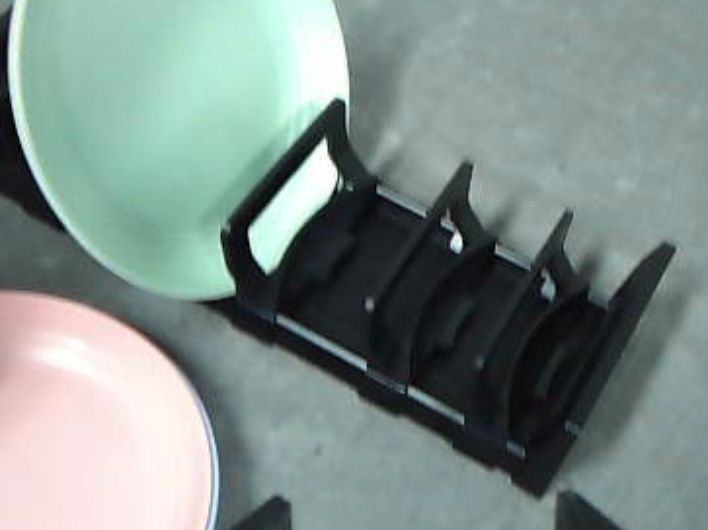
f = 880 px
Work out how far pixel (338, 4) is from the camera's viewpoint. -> 617 millimetres from the camera.
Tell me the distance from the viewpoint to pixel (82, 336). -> That's 448 millimetres.
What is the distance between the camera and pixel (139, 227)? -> Depth: 428 millimetres.
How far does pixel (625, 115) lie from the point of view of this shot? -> The camera is 571 millimetres from pixel (625, 115).
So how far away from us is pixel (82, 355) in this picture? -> It's roughly 448 millimetres from the lens.
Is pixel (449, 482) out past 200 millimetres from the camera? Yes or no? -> Yes
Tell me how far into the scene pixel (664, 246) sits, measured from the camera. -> Somewhere near 420 millimetres.
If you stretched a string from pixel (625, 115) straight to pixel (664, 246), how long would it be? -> Around 177 millimetres, point to point.
